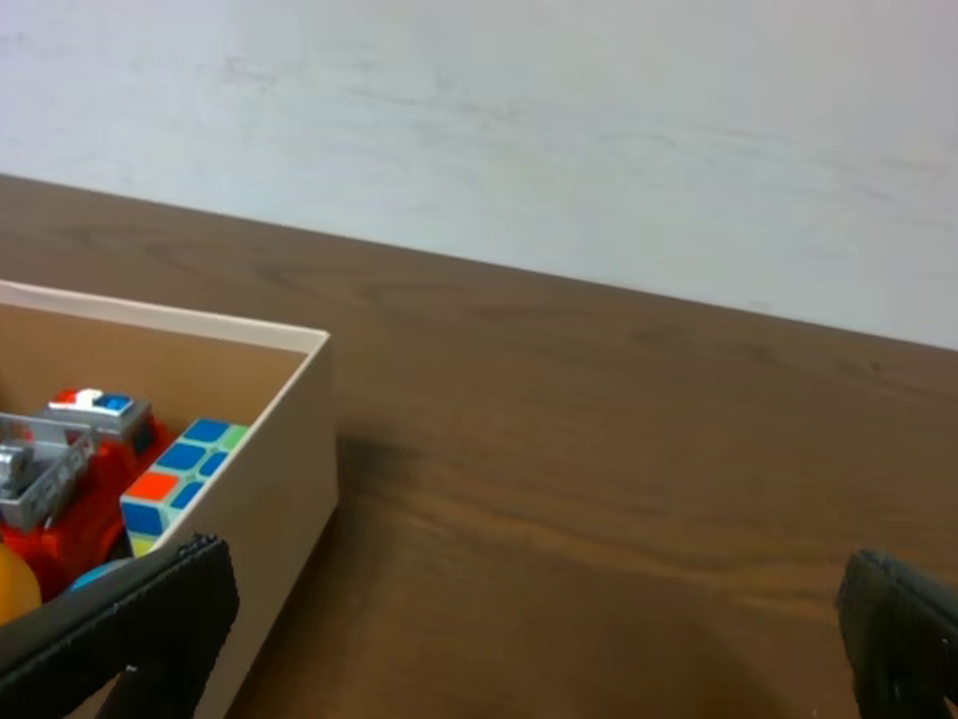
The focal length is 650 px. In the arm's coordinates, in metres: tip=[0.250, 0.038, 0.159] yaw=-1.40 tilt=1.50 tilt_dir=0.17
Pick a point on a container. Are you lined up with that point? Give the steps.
Container: pixel (280, 480)
Spot straight below the gripper: below the picture
Error right in the picture ≈ -0.095 m
Error up in the picture ≈ 0.135 m
Picture right, in the arm's axes = (cos(yaw), sin(yaw)) = (cos(-1.40), sin(-1.40)) = (0.170, -0.985)
Picture up, in the arm's axes = (-sin(yaw), cos(yaw)) = (0.985, 0.170)
Move = error right × picture right + error up × picture up = -0.095 × (0.170, -0.985) + 0.135 × (0.985, 0.170) = (0.117, 0.117) m
Target = tip + move = (0.250, 0.038) + (0.117, 0.117) = (0.367, 0.155) m
Distance to move = √(0.117² + 0.117²) = 0.165 m
Lined up (within 0.02 m)? 0.165 ≥ 0.02, so no
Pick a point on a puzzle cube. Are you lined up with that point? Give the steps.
Puzzle cube: pixel (180, 470)
Spot straight below the gripper: below the picture
Error right in the picture ≈ -0.140 m
Error up in the picture ≈ 0.142 m
Picture right, in the arm's axes = (cos(yaw), sin(yaw)) = (cos(-1.40), sin(-1.40)) = (0.170, -0.985)
Picture up, in the arm's axes = (-sin(yaw), cos(yaw)) = (0.985, 0.170)
Move = error right × picture right + error up × picture up = -0.140 × (0.170, -0.985) + 0.142 × (0.985, 0.170) = (0.116, 0.162) m
Target = tip + move = (0.250, 0.038) + (0.116, 0.162) = (0.366, 0.200) m
Distance to move = √(0.116² + 0.162²) = 0.199 m
Lined up (within 0.02 m)? 0.199 ≥ 0.02, so no
